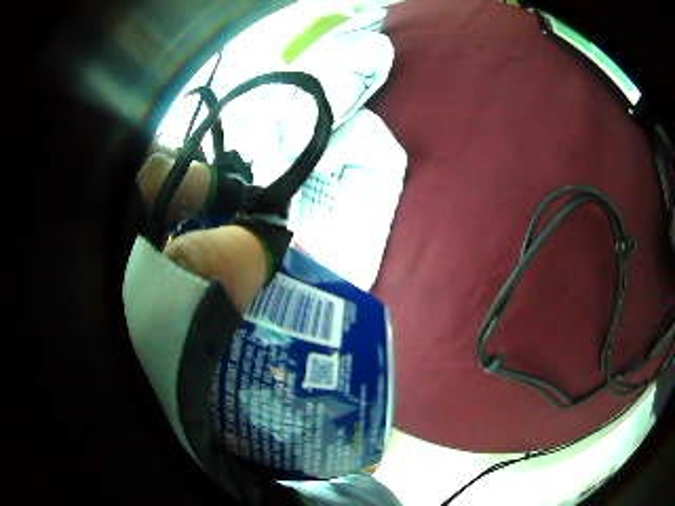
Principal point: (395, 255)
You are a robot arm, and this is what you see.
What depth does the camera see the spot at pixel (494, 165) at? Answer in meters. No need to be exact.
0.08 meters.
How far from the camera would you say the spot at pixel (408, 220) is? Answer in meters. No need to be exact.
0.12 meters.
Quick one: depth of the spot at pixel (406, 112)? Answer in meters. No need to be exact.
0.10 meters.
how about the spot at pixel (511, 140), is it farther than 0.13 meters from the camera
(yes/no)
No.
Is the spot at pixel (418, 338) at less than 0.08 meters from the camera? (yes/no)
No.
